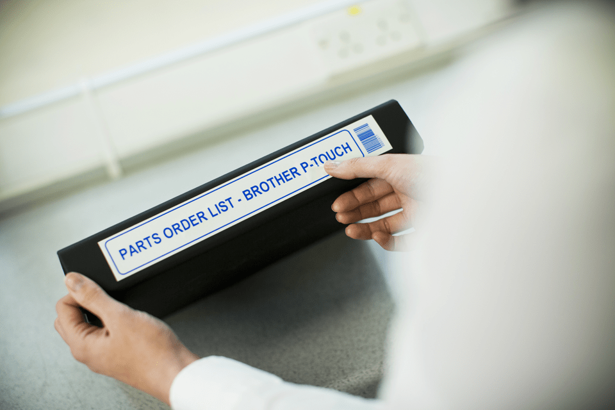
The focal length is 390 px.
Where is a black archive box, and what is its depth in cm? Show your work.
Position in the image: (237, 238)
Opposite edges: (109, 292), (421, 141)
Apparent span = sqrt((421 - 109)^2 + (292 - 141)^2) = 347 px
True span ≈ 30.4 cm
Distance from the camera = focal length * true span / apparent span = 390 * 30.4 / 347 = 34.2 cm
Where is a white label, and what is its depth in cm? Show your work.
Position in the image: (236, 200)
Opposite edges: (108, 261), (380, 131)
Apparent span = sqrt((380 - 108)^2 + (261 - 131)^2) = 301 px
True span ≈ 24.9 cm
Distance from the camera = focal length * true span / apparent span = 390 * 24.9 / 301 = 32.3 cm
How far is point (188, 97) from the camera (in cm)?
48.0
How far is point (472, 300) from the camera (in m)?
0.251
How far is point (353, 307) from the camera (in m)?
0.431
